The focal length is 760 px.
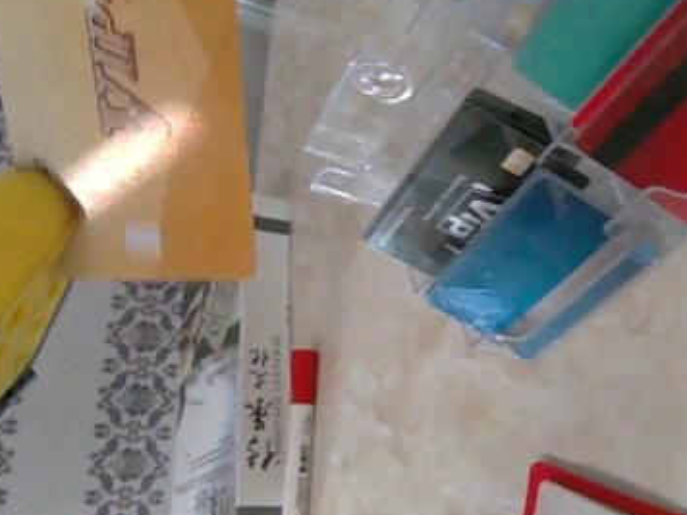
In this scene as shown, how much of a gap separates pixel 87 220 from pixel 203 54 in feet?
0.16

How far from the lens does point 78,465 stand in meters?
0.70

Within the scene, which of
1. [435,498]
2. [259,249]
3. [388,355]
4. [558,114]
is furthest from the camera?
[259,249]

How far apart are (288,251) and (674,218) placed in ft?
1.30

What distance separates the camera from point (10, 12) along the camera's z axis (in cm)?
17.0

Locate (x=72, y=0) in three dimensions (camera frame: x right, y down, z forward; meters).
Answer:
(-0.057, -0.054, 0.167)

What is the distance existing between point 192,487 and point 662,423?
45.3 cm

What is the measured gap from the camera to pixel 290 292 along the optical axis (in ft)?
1.99

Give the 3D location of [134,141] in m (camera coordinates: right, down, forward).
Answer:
(-0.046, -0.026, 0.176)

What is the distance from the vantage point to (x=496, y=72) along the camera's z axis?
0.851 feet

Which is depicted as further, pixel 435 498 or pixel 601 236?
pixel 435 498

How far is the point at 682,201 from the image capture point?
0.25 metres

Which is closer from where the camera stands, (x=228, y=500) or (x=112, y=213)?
(x=112, y=213)

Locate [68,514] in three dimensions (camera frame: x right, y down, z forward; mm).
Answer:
(-242, 228, 691)

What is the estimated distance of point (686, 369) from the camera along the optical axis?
254mm

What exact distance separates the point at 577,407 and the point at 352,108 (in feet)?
0.51

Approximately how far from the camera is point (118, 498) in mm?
710

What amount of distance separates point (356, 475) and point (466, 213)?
0.22 m

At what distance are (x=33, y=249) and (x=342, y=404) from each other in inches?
13.37

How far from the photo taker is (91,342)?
28.36 inches

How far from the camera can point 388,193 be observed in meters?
0.33

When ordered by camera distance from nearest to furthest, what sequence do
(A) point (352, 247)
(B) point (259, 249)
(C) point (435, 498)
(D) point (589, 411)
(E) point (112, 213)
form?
(E) point (112, 213) → (D) point (589, 411) → (C) point (435, 498) → (A) point (352, 247) → (B) point (259, 249)
